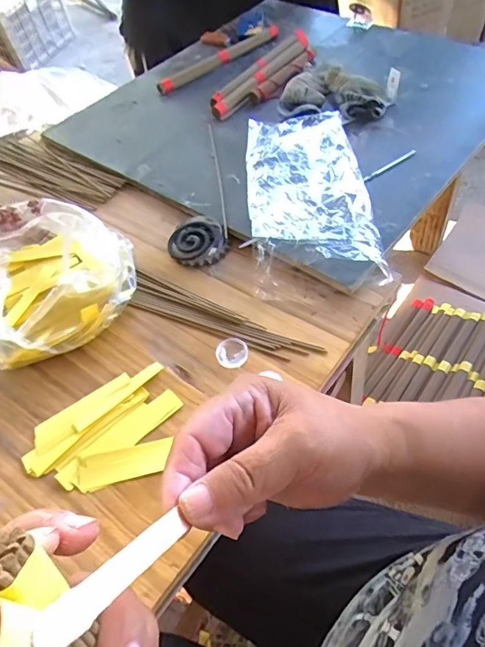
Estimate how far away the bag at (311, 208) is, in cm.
67.9
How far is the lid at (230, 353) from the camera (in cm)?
54.3
